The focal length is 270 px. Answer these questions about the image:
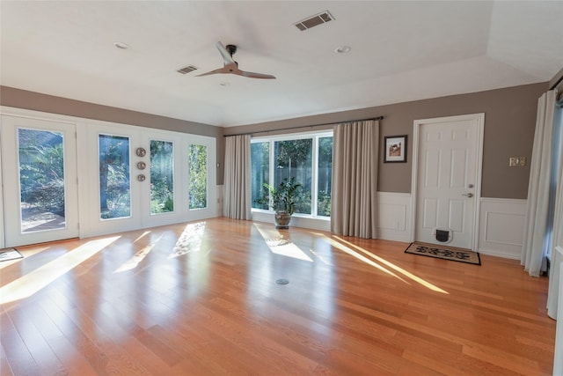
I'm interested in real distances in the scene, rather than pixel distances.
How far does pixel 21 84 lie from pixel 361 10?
5.20m

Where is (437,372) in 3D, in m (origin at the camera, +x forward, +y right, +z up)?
(1.76, 1.03, -1.21)

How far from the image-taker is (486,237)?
423cm

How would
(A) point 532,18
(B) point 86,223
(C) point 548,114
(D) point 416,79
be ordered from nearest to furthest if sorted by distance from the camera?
1. (A) point 532,18
2. (C) point 548,114
3. (D) point 416,79
4. (B) point 86,223

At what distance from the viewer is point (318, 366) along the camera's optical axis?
180 centimetres

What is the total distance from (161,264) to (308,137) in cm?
410

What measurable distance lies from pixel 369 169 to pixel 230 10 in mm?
3656

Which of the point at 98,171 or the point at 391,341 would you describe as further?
the point at 98,171

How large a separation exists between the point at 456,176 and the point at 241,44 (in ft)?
13.1

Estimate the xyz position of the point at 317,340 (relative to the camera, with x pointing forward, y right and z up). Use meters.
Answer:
(2.09, 0.28, -1.19)

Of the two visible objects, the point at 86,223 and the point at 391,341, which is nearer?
the point at 391,341

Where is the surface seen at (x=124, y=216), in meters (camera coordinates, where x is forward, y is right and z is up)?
(5.69, -3.35, -0.60)

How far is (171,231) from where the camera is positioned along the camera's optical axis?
578 cm

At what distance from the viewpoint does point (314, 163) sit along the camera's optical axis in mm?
6164

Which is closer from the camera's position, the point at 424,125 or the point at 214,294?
the point at 214,294

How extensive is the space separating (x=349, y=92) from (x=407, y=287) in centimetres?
345

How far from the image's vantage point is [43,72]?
4066 millimetres

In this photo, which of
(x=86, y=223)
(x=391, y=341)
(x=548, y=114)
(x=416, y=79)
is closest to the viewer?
(x=391, y=341)

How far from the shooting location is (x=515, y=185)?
402cm

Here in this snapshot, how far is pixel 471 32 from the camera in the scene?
2934mm

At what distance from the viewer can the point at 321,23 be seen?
2.79m

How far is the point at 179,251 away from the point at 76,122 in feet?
10.3

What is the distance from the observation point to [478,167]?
427 centimetres
